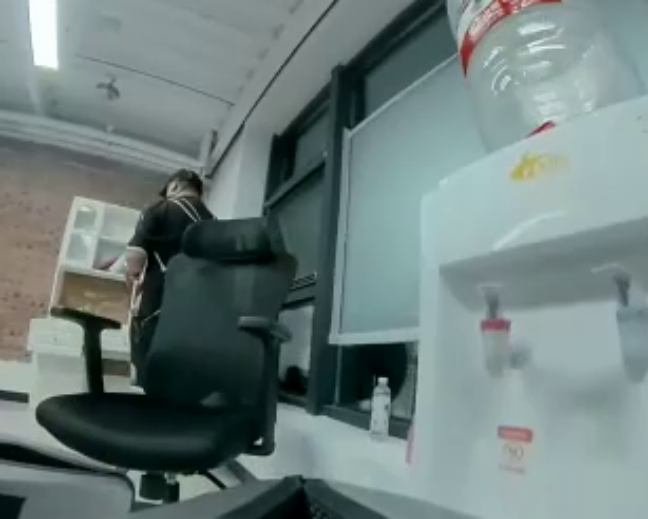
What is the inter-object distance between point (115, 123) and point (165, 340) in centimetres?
280.4

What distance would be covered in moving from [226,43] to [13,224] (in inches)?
91.86

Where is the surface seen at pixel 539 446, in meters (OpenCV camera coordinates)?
(0.186, 0.148, 0.214)

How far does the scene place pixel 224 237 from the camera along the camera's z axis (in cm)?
116.1

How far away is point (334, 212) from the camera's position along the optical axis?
1.696 meters

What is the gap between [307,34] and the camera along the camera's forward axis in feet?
6.110

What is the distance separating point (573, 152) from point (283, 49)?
2302mm

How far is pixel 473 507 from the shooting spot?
0.232 metres

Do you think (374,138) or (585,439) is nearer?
(585,439)

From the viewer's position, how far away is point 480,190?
30.5 cm

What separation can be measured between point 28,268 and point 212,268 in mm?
2375

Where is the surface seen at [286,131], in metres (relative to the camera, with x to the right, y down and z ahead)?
(-0.303, -1.064, 2.642)

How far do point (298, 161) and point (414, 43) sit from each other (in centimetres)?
118.3

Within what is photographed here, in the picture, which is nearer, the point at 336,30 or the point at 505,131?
the point at 505,131

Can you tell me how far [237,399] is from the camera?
0.898 meters

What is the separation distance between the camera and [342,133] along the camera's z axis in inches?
73.17

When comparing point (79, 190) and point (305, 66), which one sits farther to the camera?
point (79, 190)

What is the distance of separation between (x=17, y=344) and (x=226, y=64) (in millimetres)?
2837

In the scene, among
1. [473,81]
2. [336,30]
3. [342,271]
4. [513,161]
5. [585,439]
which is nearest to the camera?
[585,439]

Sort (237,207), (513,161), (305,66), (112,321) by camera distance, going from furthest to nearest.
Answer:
(237,207) → (305,66) → (112,321) → (513,161)

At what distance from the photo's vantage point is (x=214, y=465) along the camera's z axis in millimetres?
482

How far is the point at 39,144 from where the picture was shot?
2.416 m

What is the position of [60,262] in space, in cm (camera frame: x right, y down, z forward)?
(-214.5, -6.6, 217.7)
